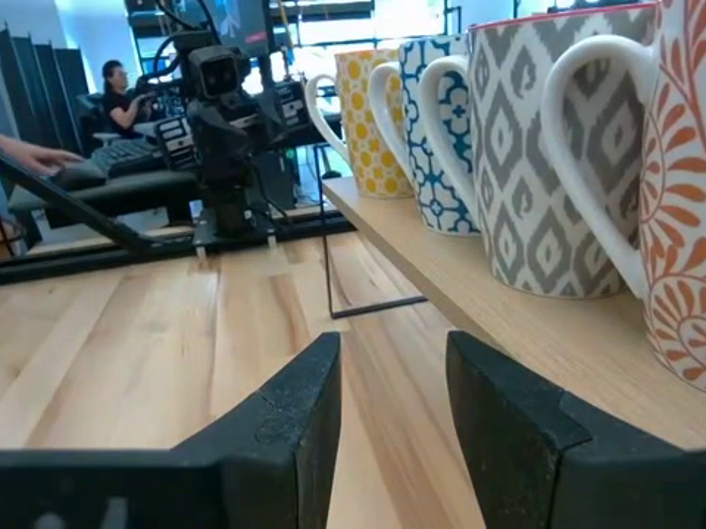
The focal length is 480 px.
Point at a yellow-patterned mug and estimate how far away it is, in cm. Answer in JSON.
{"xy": [381, 181], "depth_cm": 36.7}
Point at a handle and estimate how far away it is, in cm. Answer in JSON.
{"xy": [608, 46], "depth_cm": 13.5}
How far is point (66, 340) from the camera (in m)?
0.513
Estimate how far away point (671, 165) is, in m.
0.128
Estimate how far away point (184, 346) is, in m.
0.477
